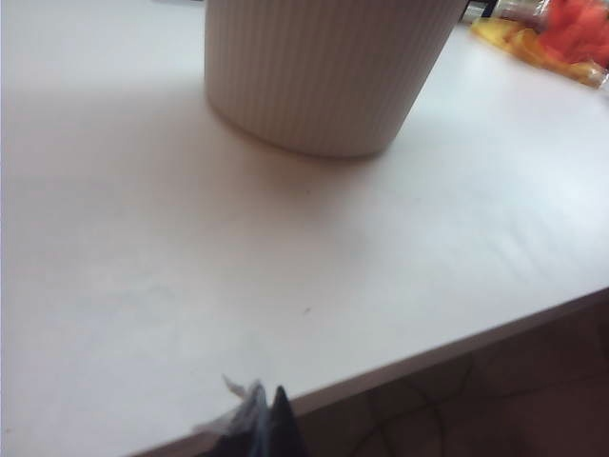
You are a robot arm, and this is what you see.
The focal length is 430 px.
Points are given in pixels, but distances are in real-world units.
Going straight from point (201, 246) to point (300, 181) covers 110 millimeters.
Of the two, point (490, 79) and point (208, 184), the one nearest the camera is point (208, 184).
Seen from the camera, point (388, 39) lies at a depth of 303 millimeters.
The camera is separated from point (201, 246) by 270 millimeters.
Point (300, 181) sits 348 millimeters from the camera.
